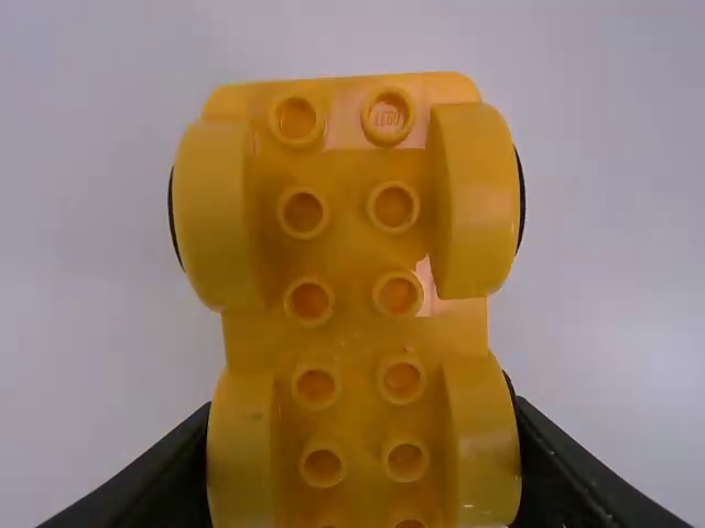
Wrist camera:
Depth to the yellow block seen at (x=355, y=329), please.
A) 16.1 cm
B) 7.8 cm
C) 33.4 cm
B
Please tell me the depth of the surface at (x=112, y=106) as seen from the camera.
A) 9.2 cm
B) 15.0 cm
B
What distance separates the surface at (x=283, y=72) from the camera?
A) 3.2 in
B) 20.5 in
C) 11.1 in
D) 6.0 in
D
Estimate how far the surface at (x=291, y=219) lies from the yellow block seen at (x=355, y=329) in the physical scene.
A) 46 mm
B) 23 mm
B
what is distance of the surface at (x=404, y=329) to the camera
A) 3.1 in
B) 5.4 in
A
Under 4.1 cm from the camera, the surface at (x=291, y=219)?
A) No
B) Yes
A
